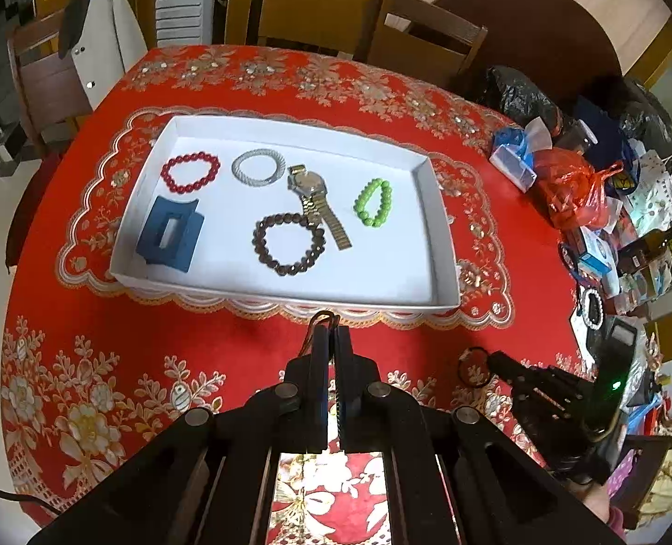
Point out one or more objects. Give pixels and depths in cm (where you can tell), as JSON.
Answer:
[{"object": "thin dark cord", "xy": [320, 318]}, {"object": "white tray", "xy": [443, 251], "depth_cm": 31.1}]

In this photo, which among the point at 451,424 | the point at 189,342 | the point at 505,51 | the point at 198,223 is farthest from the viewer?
the point at 505,51

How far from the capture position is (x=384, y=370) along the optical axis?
263mm

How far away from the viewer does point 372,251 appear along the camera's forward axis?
305mm

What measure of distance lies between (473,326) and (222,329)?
0.905 ft

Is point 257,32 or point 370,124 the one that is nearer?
point 370,124

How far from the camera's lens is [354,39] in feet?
2.322

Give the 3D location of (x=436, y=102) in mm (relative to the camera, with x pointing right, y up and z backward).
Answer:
(213, 355, -498)

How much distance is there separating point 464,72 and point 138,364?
116.1 centimetres

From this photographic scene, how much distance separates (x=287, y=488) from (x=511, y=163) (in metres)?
0.600

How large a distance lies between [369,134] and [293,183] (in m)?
0.168

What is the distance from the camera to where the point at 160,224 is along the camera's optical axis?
225mm

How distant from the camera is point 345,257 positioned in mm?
293

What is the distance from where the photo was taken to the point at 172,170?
0.274 m

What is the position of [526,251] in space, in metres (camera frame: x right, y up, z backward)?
(0.316, 0.034, -0.399)

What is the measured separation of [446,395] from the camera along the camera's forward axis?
0.270 meters

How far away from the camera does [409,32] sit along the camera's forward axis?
0.638m

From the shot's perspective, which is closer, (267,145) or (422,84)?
(267,145)
